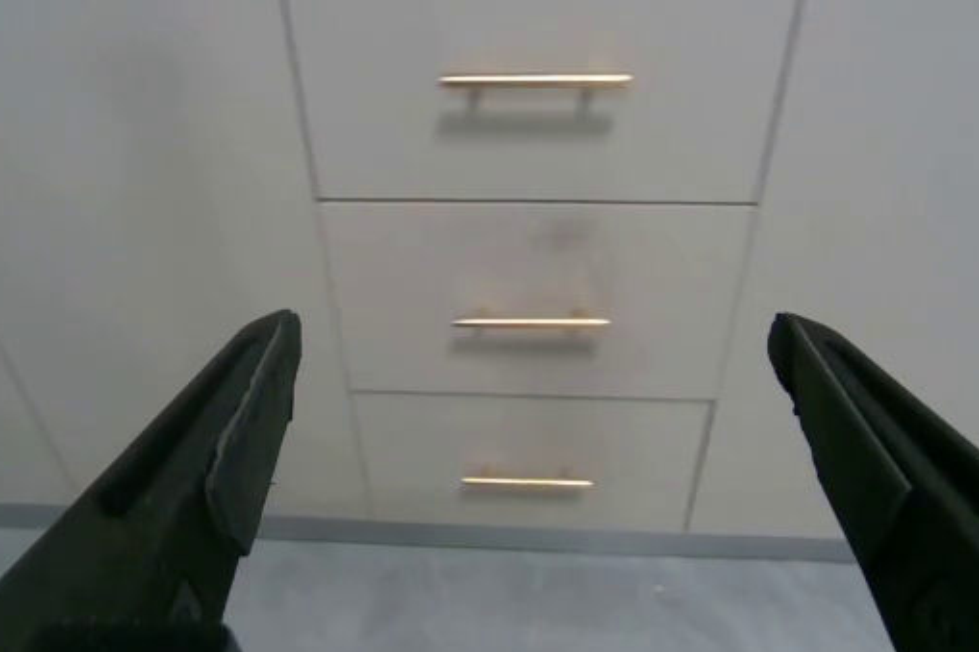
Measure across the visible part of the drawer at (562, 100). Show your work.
True size ≈ 38.5 cm
Edges: (304, 100), (772, 100)
Apparent size = 772 − 304 = 468 px
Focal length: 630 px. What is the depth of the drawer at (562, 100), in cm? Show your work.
Depth = focal length × true size / apparent size = 630 × 38.5 / 468 = 51.8 cm
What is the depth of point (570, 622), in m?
0.796
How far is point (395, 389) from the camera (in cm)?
69.0
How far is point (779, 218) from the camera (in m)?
0.554
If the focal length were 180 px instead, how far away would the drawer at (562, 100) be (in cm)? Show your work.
Depth = focal length × true size / apparent size = 180 × 38.5 / 468 = 14.8 cm
